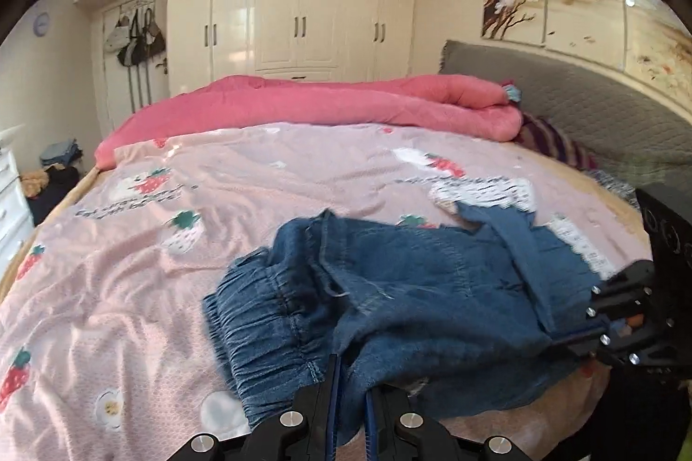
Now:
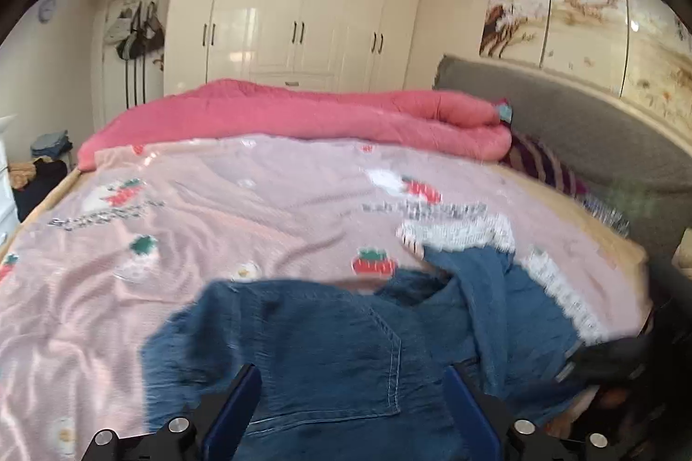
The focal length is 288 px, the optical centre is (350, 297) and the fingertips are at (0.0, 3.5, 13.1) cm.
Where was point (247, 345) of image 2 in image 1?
[336, 264]
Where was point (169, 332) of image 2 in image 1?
[250, 269]
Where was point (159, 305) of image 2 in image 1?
[210, 271]
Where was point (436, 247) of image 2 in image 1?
[467, 202]
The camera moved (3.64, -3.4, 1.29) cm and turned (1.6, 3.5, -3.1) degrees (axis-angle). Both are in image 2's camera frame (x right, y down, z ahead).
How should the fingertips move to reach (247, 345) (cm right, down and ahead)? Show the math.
Same point in image 1: (336, 264)
Lens distortion: too large to triangulate
Depth by eye ≈ 16.1 cm
Right of the camera ≈ -6.1 cm
Down from the camera ≈ 2.8 cm
From the fingertips = (right, down, depth) − fingertips = (-6.1, 2.8, 16.1) − (0.0, 3.5, 13.1) = (-6.1, -0.7, 3.0) cm
Between the fingers? no
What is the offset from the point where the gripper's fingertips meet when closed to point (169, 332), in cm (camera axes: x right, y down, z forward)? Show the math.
Same point in image 1: (250, 269)
Lens distortion: too large to triangulate
Depth by eye ≈ 16.0 cm
Right of the camera ≈ -11.7 cm
Down from the camera ≈ 2.3 cm
From the fingertips = (right, down, depth) − fingertips = (-11.7, 2.3, 16.0) − (0.0, 3.5, 13.1) = (-11.7, -1.2, 2.9) cm
Between the fingers? no
